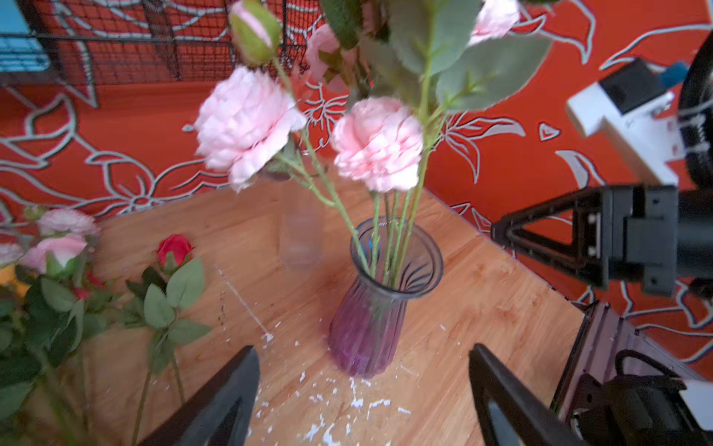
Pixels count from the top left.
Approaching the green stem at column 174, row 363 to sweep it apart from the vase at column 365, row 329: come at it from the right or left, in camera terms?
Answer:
right
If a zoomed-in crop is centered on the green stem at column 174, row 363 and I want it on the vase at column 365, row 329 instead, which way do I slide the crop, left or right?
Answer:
right
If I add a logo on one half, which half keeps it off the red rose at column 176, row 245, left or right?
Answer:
right
